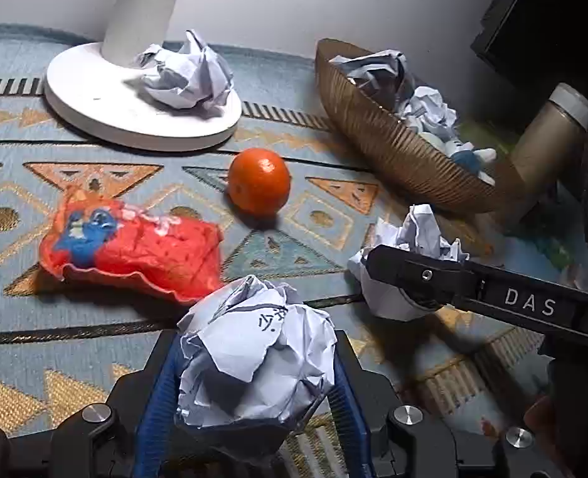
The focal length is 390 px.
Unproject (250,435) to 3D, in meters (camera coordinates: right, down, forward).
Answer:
(-0.011, 0.052, 0.093)

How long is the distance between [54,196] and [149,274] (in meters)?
0.078

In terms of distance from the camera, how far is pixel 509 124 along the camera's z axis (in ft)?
2.209

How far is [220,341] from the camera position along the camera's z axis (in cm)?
9.4

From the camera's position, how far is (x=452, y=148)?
1.251ft

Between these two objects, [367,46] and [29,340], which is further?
[367,46]

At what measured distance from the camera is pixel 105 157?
0.695ft

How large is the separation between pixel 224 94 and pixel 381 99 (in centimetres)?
12.8

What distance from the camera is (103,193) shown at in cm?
19.2

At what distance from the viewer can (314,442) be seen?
15.2 centimetres

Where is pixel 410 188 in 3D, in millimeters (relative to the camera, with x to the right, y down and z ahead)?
(102, -44, 325)

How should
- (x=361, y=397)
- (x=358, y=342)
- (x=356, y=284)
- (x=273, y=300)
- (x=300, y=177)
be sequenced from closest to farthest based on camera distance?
1. (x=361, y=397)
2. (x=273, y=300)
3. (x=358, y=342)
4. (x=356, y=284)
5. (x=300, y=177)

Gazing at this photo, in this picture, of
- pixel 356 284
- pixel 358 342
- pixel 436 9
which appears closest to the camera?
pixel 358 342

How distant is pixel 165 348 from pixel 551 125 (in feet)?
1.523

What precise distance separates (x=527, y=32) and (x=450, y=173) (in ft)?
0.950

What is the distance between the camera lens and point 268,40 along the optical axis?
392mm

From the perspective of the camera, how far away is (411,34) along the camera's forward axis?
1.513 feet

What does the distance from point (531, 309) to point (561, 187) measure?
608mm

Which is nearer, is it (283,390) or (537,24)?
(283,390)

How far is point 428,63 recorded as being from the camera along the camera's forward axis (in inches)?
20.31

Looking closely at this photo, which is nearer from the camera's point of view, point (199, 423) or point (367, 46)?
point (199, 423)

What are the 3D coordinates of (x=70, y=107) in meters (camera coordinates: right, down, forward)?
(-0.138, -0.084, 0.203)

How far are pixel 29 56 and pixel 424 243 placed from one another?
34.0 centimetres
